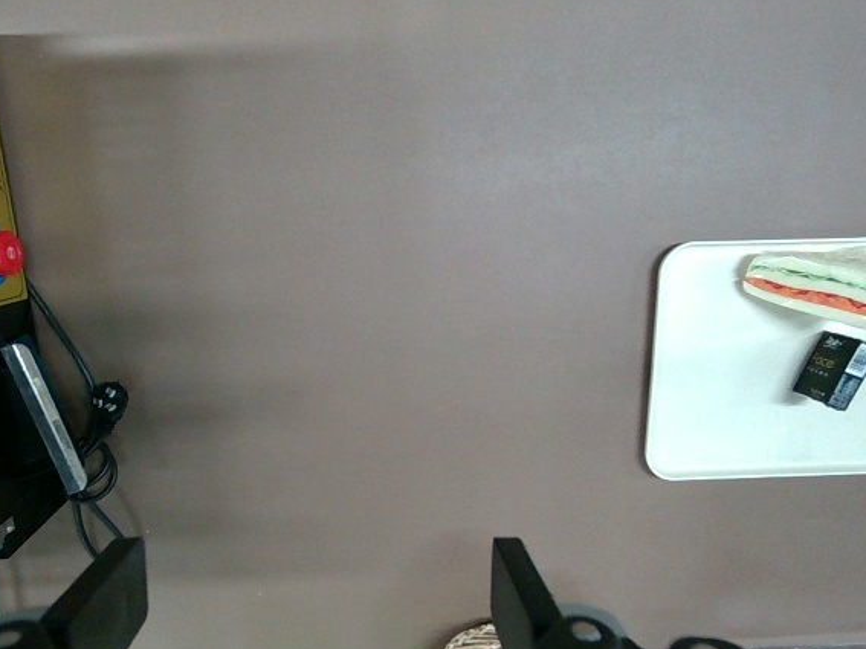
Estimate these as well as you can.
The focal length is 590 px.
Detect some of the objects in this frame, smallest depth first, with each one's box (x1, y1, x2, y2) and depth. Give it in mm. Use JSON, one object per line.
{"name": "sandwich", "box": [742, 246, 866, 327], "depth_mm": 527}
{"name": "small black box", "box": [793, 331, 866, 411], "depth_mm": 572}
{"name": "white tray", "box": [646, 238, 866, 481], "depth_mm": 619}

